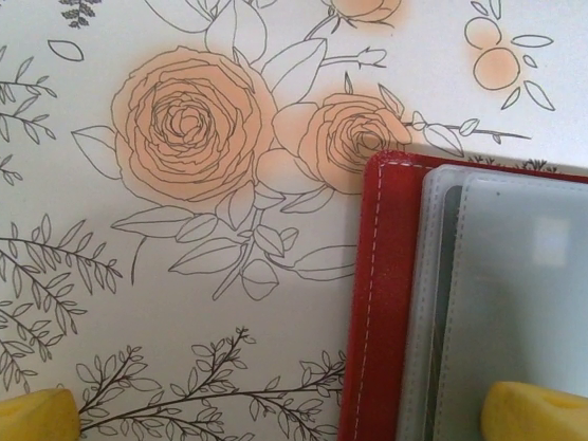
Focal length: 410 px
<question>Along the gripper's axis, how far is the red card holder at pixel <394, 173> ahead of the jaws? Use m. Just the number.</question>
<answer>0.026</answer>
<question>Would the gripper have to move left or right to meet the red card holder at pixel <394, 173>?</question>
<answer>right</answer>
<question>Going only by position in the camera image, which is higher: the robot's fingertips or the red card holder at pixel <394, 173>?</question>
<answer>the red card holder at pixel <394, 173></answer>
